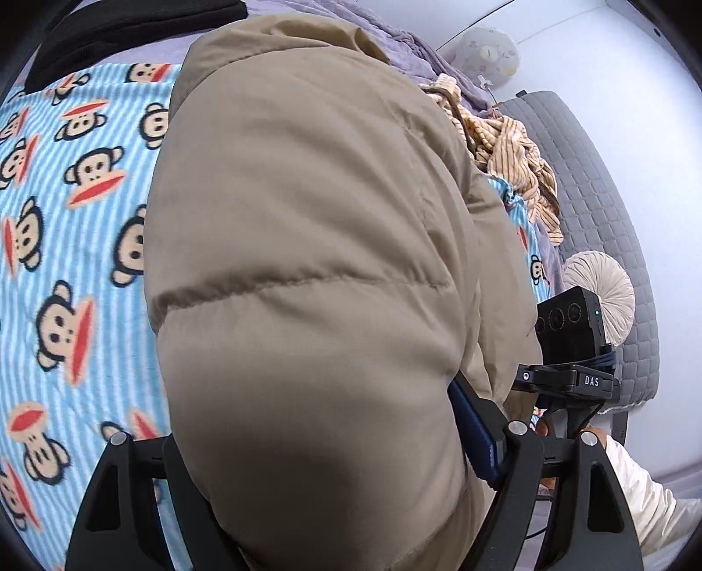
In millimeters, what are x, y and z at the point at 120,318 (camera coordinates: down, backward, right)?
(16, -168, -200)

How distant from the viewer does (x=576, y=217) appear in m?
0.824

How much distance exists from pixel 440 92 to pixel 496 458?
0.847 m

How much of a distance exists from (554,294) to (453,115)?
0.633m

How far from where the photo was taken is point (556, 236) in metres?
0.785

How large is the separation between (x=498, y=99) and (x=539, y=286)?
176.8 centimetres

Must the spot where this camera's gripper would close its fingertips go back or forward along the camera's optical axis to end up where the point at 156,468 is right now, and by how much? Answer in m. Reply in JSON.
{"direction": "back", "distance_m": 0.076}

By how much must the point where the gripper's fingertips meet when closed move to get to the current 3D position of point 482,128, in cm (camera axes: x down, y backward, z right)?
(-54.7, -49.4, 38.9)

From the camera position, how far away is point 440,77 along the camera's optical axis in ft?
1.993

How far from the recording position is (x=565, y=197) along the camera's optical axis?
86.1cm

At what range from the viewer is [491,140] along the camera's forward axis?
616 mm

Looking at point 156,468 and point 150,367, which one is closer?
point 156,468

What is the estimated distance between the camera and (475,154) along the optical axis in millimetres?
648

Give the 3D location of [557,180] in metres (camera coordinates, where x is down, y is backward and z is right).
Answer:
(-0.546, -0.887, 0.938)

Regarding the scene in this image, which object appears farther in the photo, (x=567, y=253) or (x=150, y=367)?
(x=567, y=253)

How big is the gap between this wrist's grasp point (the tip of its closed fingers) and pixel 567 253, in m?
1.150

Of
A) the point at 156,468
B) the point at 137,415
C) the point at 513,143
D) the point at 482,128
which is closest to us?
the point at 156,468

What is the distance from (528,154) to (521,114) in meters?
0.765

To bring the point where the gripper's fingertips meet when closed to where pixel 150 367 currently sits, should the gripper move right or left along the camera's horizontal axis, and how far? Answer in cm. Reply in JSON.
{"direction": "left", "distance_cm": 17.2}

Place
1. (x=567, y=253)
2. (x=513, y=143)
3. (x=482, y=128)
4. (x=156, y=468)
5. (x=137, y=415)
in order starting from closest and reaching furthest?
(x=156, y=468), (x=137, y=415), (x=513, y=143), (x=482, y=128), (x=567, y=253)

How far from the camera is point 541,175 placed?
752mm

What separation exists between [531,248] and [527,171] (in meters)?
0.227

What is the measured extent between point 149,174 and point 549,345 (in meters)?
0.435

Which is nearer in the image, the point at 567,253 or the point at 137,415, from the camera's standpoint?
the point at 137,415

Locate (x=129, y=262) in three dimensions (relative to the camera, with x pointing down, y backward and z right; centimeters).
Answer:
(-3.4, -18.1, -20.3)

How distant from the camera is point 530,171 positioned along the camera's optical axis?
64.2 centimetres

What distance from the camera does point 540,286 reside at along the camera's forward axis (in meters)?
0.660
